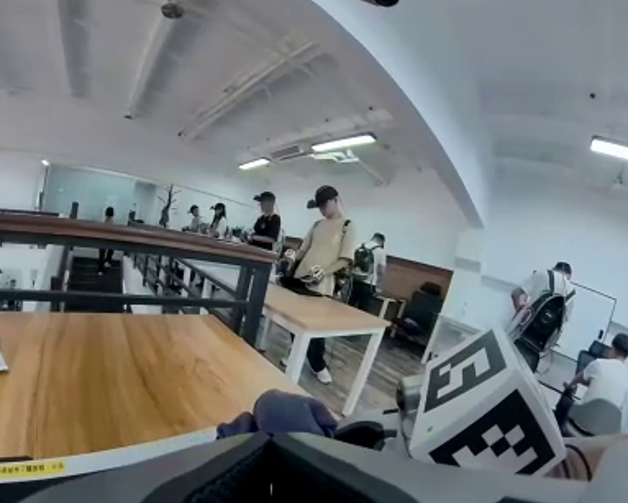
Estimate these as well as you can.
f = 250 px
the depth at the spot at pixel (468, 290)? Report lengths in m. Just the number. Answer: 3.55
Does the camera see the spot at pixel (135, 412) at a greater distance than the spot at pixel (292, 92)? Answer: no
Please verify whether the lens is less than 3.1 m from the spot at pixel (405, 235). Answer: no
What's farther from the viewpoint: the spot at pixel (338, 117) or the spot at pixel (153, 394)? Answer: spot at pixel (338, 117)
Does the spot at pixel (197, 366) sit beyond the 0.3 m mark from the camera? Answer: yes
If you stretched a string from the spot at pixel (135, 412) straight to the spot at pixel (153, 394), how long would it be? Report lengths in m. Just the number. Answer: 0.05
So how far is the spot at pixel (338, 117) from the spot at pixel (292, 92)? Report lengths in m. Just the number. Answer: 0.85
